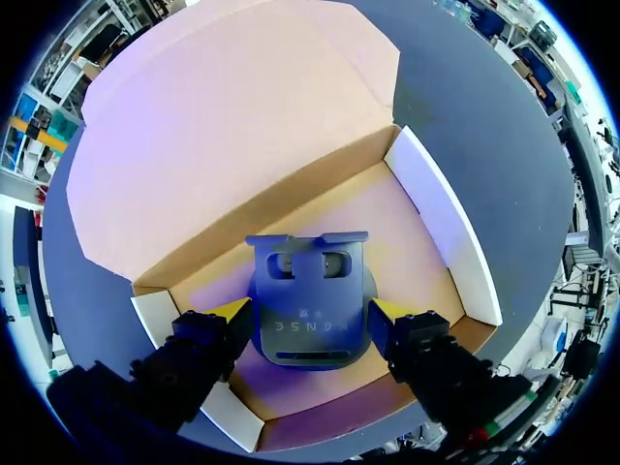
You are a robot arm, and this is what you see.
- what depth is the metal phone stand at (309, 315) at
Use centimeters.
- about 9.2 cm
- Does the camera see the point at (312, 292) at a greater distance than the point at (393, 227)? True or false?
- false
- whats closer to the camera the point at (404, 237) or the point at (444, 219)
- the point at (444, 219)
